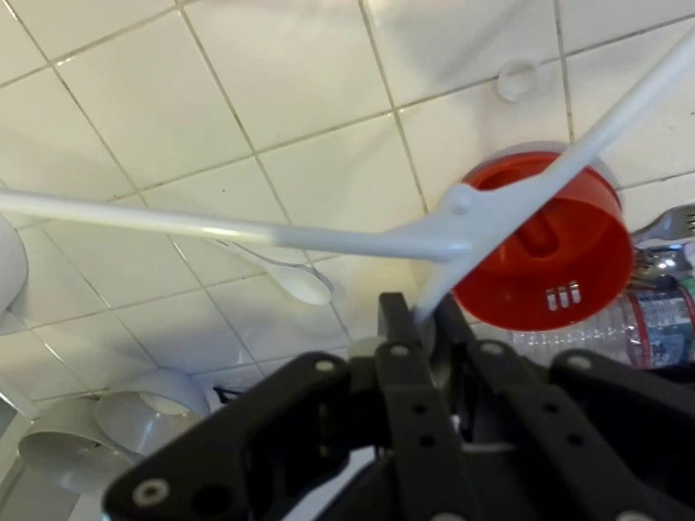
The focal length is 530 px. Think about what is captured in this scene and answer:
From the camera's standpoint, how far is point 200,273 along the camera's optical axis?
49.0 centimetres

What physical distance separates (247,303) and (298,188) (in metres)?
0.145

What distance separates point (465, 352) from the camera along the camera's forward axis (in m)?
0.132

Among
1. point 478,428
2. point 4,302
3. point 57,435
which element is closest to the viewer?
point 478,428

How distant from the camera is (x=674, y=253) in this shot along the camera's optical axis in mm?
424

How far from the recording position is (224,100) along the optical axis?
380 mm

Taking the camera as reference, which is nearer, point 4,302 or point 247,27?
point 247,27

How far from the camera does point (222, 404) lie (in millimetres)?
604

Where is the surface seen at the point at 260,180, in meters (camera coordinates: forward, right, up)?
(0.420, -0.069, 0.064)

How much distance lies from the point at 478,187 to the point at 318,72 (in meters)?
0.135

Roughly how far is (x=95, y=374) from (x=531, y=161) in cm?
52.3

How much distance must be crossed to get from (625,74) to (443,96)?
0.114 metres

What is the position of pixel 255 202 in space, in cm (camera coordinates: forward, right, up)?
(43.3, -7.6, 4.7)

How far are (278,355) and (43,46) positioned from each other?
344 mm

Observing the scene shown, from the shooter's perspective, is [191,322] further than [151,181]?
Yes

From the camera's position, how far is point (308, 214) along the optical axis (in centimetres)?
43.6

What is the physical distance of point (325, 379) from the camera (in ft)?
0.372

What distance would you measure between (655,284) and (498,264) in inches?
4.73

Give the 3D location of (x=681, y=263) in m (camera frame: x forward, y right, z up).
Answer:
(0.425, 0.258, -0.002)

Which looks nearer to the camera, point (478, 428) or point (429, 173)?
point (478, 428)

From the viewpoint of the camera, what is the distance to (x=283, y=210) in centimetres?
43.6

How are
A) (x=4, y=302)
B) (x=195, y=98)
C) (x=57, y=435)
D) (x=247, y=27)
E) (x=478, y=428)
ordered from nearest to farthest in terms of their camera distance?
(x=478, y=428) < (x=247, y=27) < (x=195, y=98) < (x=4, y=302) < (x=57, y=435)

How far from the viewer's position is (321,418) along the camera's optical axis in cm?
11.6
